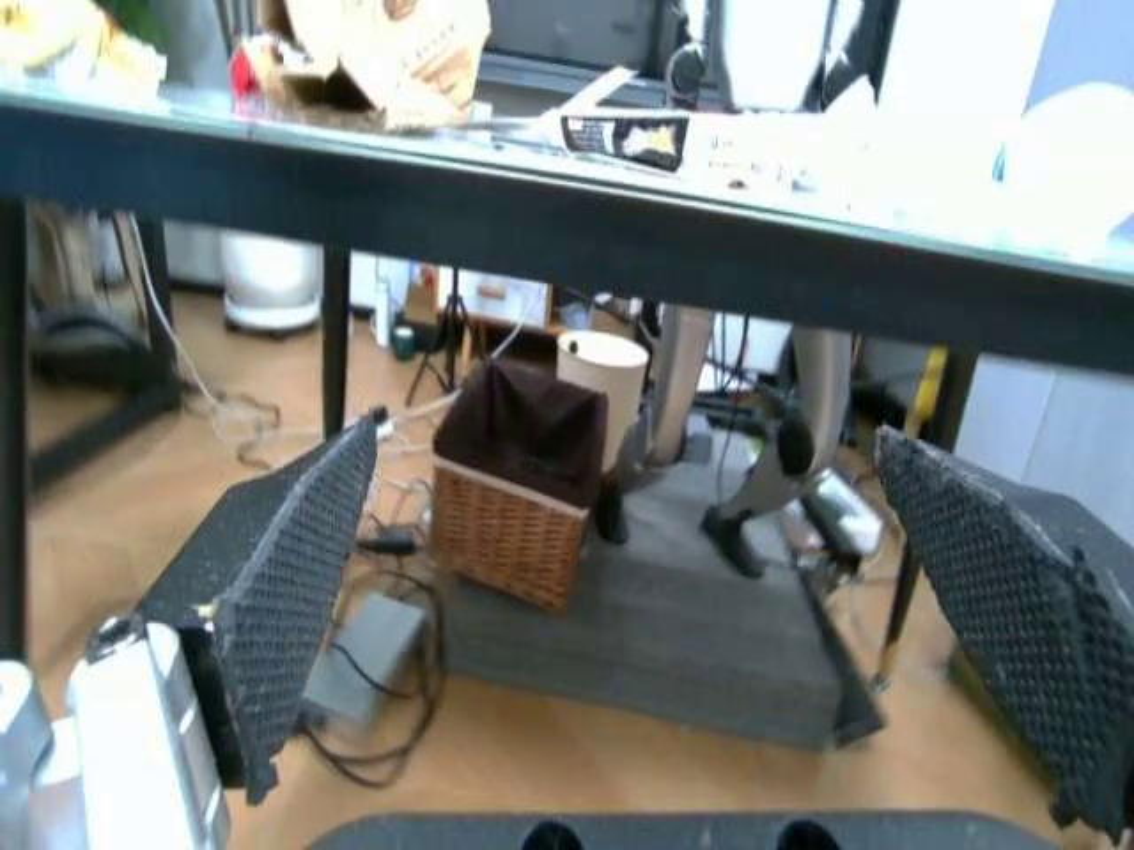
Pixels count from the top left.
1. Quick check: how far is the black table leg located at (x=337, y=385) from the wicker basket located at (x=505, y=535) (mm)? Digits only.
395
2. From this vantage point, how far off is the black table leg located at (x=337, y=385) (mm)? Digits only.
1113
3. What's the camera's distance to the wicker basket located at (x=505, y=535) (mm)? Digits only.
1104
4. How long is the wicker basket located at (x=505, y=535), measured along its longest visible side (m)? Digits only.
0.283
